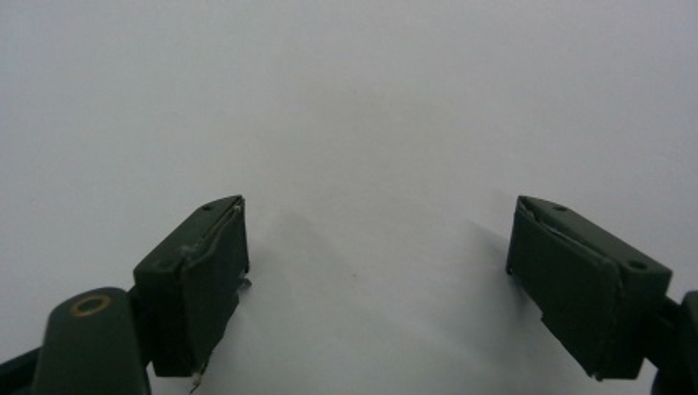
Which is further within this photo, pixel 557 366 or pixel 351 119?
pixel 351 119

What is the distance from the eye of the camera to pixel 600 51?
0.509 feet

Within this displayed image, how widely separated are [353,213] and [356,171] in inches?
0.61

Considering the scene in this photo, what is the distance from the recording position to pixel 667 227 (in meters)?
0.114

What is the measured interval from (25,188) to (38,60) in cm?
6.5

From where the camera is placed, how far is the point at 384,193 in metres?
0.117

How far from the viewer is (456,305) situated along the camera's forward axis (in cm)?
10.0

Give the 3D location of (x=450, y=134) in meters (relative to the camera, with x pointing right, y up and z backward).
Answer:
(0.037, 0.023, -0.130)

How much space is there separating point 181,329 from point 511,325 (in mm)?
83

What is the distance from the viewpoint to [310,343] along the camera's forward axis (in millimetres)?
95

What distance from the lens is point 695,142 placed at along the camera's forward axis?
0.131 m

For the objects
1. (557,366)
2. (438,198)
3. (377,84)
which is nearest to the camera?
(557,366)

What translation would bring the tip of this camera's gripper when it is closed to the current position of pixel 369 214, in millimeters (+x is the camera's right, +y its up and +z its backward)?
(-2, 1, -1)

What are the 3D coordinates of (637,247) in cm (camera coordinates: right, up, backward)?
(9.0, -1.6, -11.0)

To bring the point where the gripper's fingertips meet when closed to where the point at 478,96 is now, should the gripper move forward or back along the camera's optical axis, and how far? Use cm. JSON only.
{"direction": "forward", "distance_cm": 2.7}

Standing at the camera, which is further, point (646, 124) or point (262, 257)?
point (646, 124)

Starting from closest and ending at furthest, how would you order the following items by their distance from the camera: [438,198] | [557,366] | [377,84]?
[557,366] < [438,198] < [377,84]

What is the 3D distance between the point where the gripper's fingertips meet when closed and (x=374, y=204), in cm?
0.5

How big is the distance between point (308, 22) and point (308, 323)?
0.130 meters

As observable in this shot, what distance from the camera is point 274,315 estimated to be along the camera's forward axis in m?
0.098

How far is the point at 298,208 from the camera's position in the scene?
0.114 m

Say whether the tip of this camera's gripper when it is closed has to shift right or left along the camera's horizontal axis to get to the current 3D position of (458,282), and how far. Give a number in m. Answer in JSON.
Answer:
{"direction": "right", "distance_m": 0.023}

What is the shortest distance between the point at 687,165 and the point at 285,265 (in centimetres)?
14.4

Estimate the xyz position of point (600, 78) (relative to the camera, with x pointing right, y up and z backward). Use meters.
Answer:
(0.104, 0.049, -0.147)

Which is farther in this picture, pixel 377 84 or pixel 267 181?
pixel 377 84

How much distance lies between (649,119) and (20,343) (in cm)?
21.8

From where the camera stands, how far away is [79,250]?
0.107 m
